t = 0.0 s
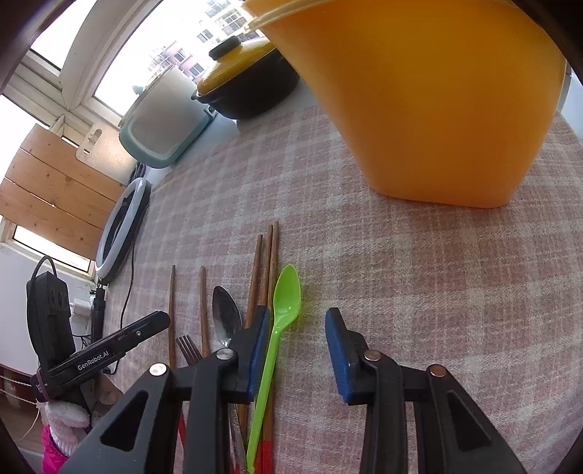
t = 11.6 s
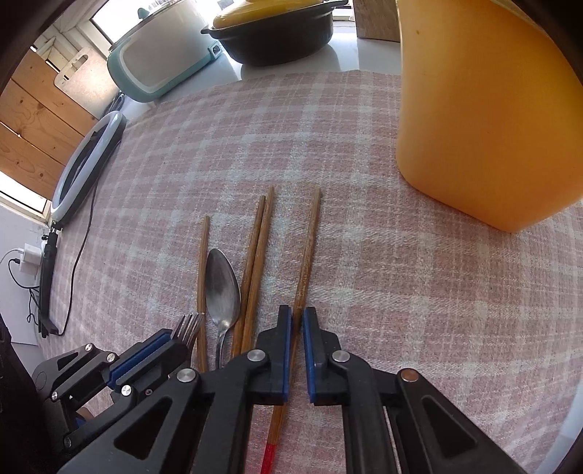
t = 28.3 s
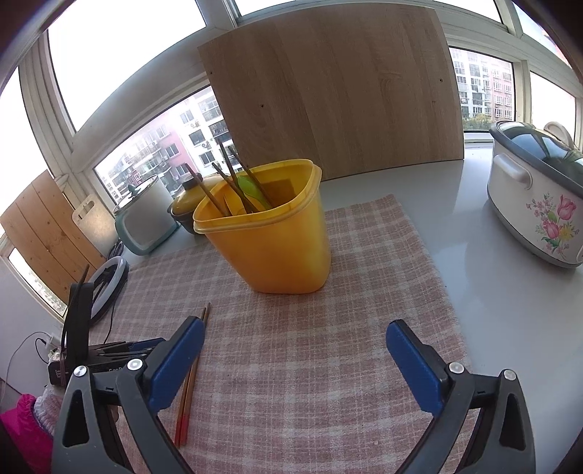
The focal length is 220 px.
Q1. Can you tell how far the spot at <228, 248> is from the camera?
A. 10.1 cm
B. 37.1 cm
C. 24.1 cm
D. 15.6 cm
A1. C.

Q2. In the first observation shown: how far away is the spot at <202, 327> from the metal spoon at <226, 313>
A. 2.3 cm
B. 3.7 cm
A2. B.

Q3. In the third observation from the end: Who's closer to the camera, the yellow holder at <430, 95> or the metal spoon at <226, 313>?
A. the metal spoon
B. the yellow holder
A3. B.

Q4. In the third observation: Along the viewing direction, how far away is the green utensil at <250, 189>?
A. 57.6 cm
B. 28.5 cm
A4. B.

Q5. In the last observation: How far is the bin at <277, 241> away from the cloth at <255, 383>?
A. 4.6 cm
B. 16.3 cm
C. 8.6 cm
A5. B.

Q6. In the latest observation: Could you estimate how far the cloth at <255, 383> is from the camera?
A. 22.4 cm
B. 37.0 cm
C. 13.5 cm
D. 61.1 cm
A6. A.

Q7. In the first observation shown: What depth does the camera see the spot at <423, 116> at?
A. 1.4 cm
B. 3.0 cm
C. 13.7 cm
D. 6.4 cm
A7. D.

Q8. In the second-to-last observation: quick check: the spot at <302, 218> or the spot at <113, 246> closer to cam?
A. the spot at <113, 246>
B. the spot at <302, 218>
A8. B.

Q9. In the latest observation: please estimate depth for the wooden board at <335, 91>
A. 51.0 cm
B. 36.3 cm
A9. B.

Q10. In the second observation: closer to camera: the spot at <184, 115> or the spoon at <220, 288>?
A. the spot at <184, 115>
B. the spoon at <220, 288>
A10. B.

